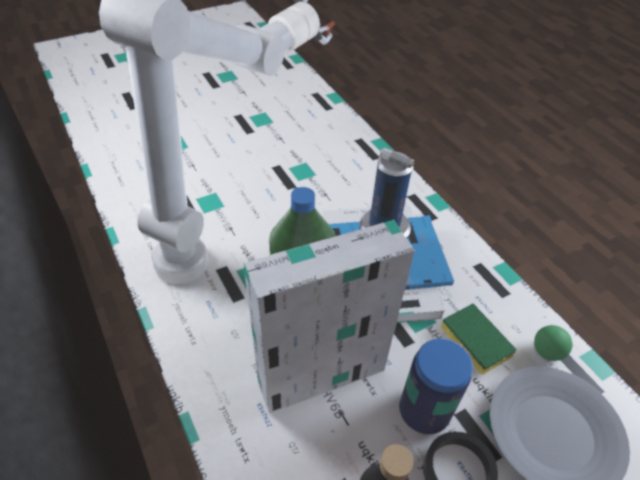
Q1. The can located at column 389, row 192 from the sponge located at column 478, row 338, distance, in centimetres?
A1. 27.4

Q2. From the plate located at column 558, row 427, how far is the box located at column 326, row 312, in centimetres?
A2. 40.8

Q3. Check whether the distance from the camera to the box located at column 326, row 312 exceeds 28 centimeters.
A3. yes

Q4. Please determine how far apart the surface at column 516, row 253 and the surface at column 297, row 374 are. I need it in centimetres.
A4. 137.5

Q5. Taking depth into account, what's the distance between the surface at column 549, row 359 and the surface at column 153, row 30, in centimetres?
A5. 72.7

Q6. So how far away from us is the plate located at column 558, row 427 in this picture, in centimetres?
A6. 77.1

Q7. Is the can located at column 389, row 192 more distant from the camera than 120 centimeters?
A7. no

